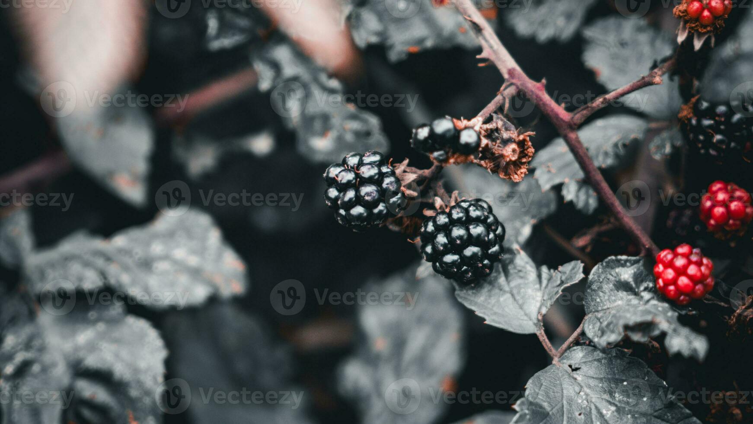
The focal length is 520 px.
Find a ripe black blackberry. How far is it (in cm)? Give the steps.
Position in the image: (463, 241)
Opposite edges: (427, 261), (497, 219)
Apparent span = √((497 − 427)² + (261 − 219)²) = 82 px
Actual span ≈ 1.8 cm
Depth = focal length × actual span / apparent span = 520 × 1.8 / 82 = 11.4 cm
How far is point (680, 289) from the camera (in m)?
0.110
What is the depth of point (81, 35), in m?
0.158
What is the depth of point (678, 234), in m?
0.137
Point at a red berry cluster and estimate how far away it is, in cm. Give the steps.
Position in the image: (683, 274)
Opposite edges: (656, 261), (713, 287)
Apparent span = √((713 − 656)² + (287 − 261)²) = 63 px
Actual span ≈ 1.3 cm
Depth = focal length × actual span / apparent span = 520 × 1.3 / 63 = 10.7 cm
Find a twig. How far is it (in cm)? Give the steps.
Position in the image: (622, 92)
Opposite edges: (570, 120), (676, 62)
Apparent span = √((676 − 570)² + (120 − 62)²) = 121 px
Actual span ≈ 2.6 cm
Depth = focal length × actual span / apparent span = 520 × 2.6 / 121 = 11.2 cm
